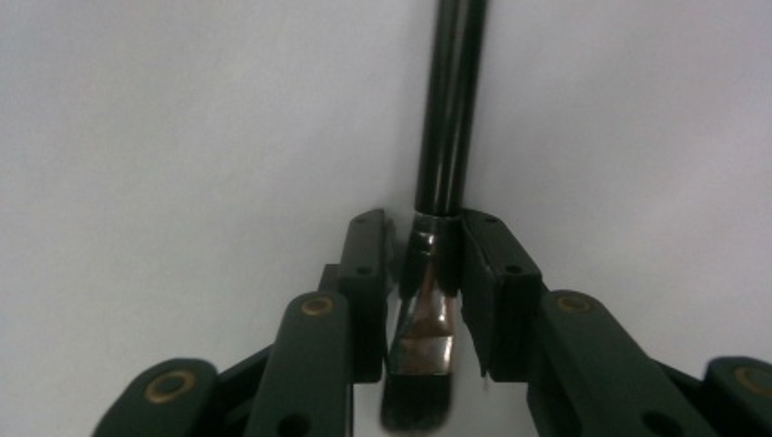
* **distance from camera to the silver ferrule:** 89 mm
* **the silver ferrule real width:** 12 mm
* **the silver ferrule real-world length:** 36 mm
